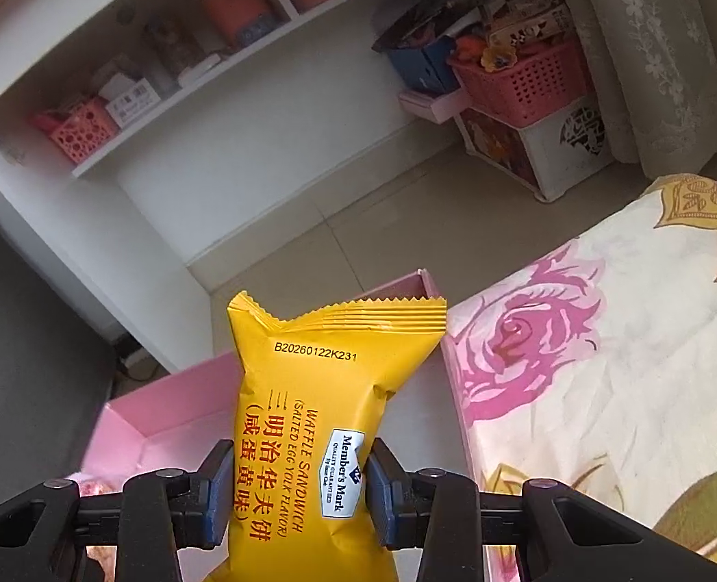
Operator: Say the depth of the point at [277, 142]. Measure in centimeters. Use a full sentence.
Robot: Measured from the camera, the point at [277, 142] is 107.5 centimeters away.
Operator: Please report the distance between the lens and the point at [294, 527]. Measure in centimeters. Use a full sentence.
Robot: The range from the camera to the point at [294, 527] is 11.1 centimeters.
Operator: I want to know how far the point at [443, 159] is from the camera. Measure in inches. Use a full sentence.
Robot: Measured from the camera, the point at [443, 159] is 45.2 inches away.
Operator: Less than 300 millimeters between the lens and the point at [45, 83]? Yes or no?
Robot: no
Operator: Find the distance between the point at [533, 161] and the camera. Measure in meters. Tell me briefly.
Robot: The point at [533, 161] sits 0.823 meters from the camera.
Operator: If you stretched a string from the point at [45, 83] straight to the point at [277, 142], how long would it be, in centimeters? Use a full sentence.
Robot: A straight line from the point at [45, 83] to the point at [277, 142] would be 51.1 centimeters long.
